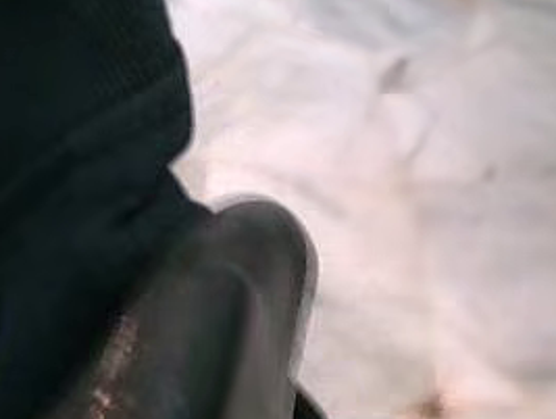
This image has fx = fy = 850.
Operator: Need depth of the spot at pixel (402, 176) from the camera. Report lengths in millimetres.
Robot: 1175 mm
Operator: Need depth of the spot at pixel (265, 161) from the camera. Report lengths in millimetres.
Robot: 1128 mm
Operator: Need depth of the spot at pixel (411, 347) from the camera. Report lengths in millimetres.
Robot: 1006 mm
Operator: Need depth of the spot at pixel (434, 340) from the camera. Report lengths in millimetres.
Robot: 1017 mm
